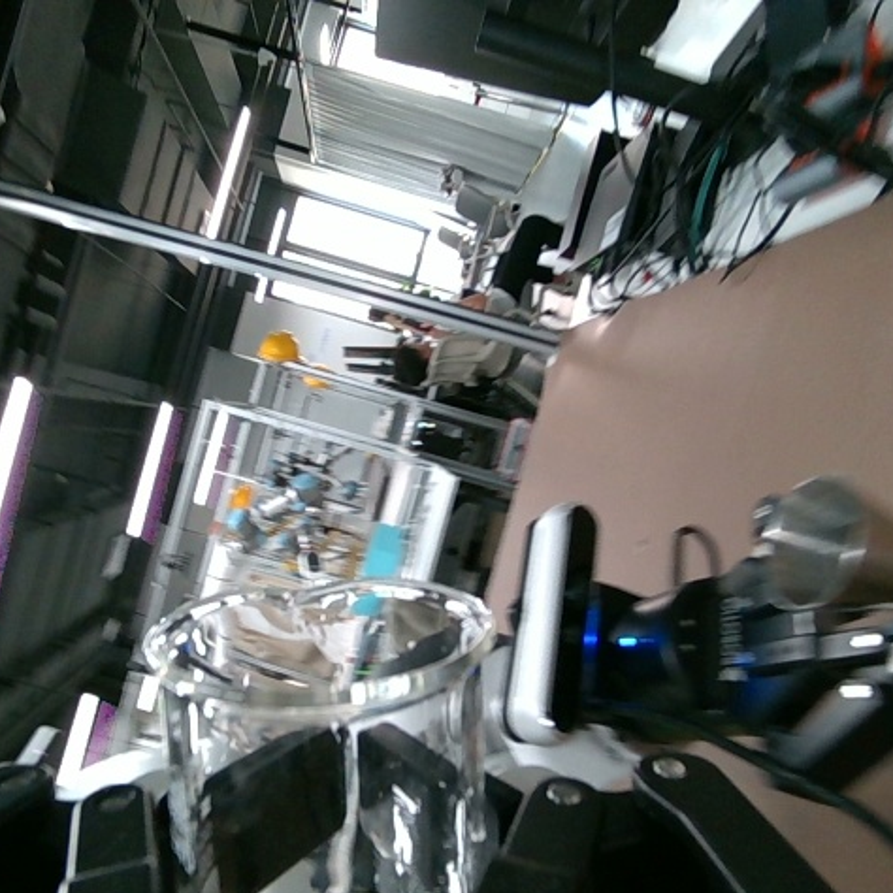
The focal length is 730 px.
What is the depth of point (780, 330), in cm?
63.6
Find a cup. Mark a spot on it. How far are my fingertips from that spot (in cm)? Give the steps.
Where the fingertips would meet: pixel (357, 721), depth ≈ 16.4 cm
Cup: pixel (323, 730), depth ≈ 10.3 cm
Ahead = object depth - fingertip depth = 10.3 - 16.4 = -6.1 cm
Right of the fingertips ≈ -0.1 cm
Down from the fingertips ≈ -2.1 cm
Total distance = √(ahead² + right² + down²) = √((-6.1)² + (-0.1)² + (-2.1)²) = 6.5 cm
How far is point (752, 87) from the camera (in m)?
0.749
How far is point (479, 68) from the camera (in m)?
0.907
